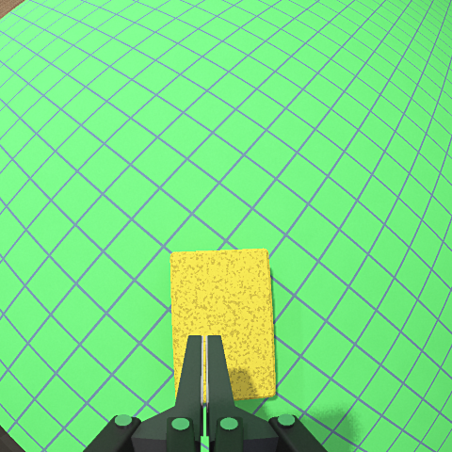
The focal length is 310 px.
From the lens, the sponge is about 0.197m away.
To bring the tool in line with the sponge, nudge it right.
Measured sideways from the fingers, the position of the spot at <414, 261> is 0.195m to the right.
